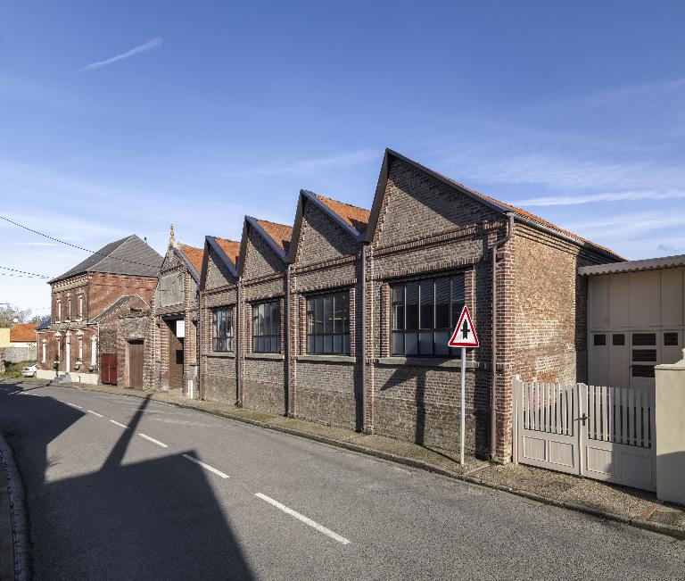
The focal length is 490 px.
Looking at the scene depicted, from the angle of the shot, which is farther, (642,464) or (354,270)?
(354,270)

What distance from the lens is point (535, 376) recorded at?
35.4ft

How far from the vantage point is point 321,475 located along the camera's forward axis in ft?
31.1

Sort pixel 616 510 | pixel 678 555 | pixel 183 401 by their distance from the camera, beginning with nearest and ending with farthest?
pixel 678 555, pixel 616 510, pixel 183 401

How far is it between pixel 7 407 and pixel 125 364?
9.23 m

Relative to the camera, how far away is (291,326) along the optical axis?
52.7 ft

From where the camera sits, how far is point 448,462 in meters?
9.96

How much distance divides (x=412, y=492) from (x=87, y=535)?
5.02 meters

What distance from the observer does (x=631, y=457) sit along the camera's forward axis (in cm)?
820

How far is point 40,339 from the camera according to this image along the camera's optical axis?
4447 cm

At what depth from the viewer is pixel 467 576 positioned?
5430 millimetres

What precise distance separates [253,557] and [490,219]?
25.4 feet

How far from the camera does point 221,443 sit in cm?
1247

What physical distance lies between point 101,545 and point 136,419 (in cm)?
1112

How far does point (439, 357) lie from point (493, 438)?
2.21m

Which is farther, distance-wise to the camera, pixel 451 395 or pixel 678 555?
pixel 451 395

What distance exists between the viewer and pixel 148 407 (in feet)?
65.9

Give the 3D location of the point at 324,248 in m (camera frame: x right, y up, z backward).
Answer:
(-0.56, 1.28, -14.89)

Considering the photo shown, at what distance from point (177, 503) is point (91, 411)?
43.0 ft

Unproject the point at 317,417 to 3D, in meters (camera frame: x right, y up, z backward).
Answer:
(-0.78, -3.87, -14.89)

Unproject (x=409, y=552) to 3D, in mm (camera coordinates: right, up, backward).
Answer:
(831, -3237, -6012)

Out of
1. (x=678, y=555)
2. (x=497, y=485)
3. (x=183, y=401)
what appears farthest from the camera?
(x=183, y=401)

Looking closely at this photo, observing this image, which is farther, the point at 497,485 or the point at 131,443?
the point at 131,443
